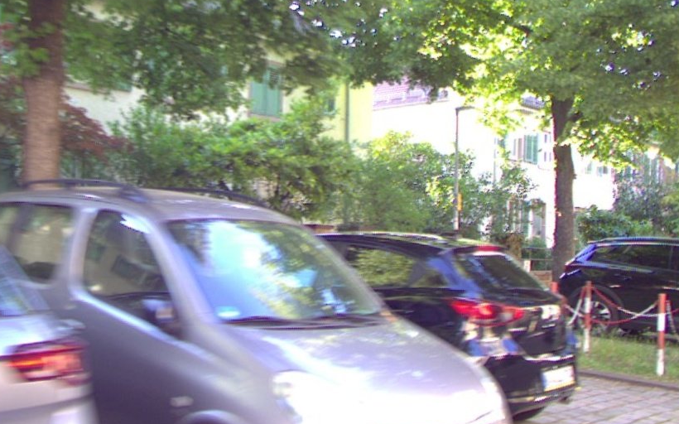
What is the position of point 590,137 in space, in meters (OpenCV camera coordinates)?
(5.28, -1.50, 19.20)

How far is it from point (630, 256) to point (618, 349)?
275 cm

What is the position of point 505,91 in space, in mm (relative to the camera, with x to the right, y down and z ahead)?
(4386, -3141, 23986)

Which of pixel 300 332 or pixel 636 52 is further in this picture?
pixel 636 52

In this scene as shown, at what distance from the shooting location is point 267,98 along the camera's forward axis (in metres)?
22.2

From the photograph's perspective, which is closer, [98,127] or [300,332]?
[300,332]

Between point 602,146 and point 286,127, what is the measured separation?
6.75 metres

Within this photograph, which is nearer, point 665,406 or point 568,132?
point 665,406

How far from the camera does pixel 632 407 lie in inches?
314

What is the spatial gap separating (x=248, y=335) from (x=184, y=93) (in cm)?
1012

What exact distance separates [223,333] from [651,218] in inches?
1486

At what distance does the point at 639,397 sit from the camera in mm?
8468

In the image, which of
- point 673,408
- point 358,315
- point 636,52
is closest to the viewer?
point 358,315

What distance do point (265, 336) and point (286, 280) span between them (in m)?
0.94

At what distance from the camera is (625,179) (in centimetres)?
3969

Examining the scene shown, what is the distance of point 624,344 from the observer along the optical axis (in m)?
11.6

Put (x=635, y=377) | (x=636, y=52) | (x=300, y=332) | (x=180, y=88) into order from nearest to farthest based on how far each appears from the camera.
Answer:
(x=300, y=332), (x=635, y=377), (x=636, y=52), (x=180, y=88)

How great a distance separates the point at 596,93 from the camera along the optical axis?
1299cm

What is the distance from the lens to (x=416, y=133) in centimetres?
3260

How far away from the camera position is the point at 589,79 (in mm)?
11654

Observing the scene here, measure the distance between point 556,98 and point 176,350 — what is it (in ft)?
55.0

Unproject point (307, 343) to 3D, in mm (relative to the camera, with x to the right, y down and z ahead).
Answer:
(-150, 561, 3667)

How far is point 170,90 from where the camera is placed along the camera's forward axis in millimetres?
13341
